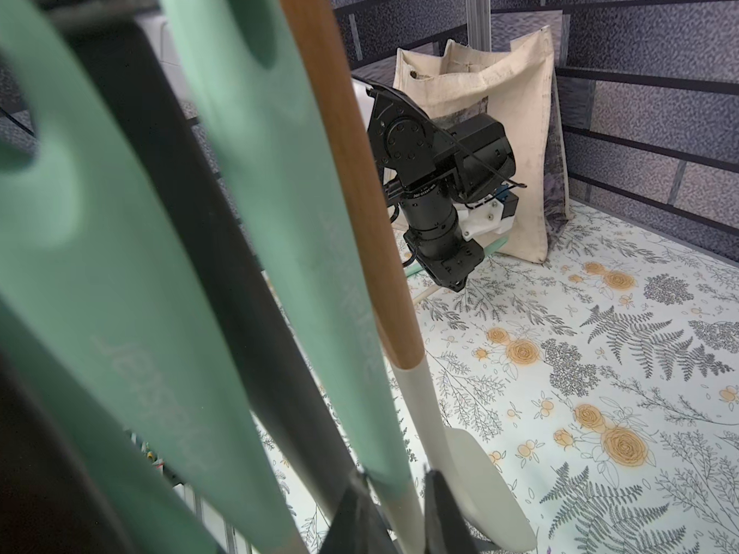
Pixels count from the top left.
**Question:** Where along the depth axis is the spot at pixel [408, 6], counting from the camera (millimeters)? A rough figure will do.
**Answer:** 719

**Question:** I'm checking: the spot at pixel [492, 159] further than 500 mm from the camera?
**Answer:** No

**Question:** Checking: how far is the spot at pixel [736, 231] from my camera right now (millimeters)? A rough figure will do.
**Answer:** 509

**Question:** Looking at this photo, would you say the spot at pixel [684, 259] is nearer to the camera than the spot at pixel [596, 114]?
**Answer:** Yes

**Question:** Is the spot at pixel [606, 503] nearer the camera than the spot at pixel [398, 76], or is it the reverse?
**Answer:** spot at pixel [606, 503]

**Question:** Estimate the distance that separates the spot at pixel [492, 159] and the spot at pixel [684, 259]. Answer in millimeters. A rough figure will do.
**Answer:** 390

